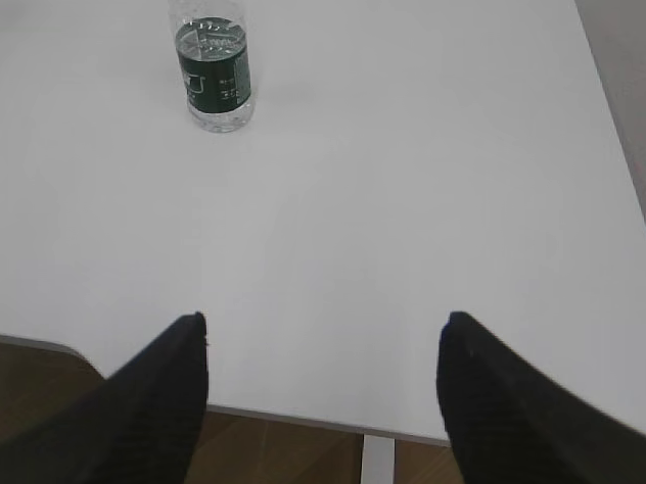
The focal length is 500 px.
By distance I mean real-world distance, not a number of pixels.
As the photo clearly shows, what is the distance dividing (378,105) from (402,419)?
0.30 meters

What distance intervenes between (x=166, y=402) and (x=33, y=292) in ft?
1.04

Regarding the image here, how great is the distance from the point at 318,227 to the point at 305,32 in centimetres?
26.2

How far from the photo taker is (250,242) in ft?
1.29

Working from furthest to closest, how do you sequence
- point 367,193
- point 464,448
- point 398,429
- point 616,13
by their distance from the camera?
point 616,13 > point 367,193 > point 398,429 > point 464,448

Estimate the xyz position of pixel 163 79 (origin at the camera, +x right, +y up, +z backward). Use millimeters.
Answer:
(-156, 159, -487)

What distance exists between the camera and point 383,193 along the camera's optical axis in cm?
43.2

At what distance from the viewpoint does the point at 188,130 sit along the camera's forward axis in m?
0.45

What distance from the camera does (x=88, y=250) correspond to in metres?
0.38

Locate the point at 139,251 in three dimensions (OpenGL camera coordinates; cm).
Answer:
(-13.8, -0.7, -37.9)

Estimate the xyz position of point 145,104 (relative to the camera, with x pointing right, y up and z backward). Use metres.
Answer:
(-0.165, 0.128, -0.467)

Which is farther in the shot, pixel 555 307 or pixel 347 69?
pixel 347 69

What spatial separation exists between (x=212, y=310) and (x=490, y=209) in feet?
0.81

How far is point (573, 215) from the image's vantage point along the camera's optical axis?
435 mm

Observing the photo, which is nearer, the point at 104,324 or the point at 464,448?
the point at 464,448

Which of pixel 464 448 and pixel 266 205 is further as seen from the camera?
pixel 266 205

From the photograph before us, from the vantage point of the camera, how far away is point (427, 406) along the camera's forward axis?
33.4 centimetres

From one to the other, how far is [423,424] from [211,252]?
194 millimetres

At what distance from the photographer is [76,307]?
1.153 feet

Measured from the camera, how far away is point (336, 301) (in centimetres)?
37.0

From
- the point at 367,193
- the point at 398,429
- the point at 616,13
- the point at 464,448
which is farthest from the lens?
the point at 616,13

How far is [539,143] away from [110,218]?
391 millimetres

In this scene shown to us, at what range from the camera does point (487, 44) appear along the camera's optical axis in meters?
0.56
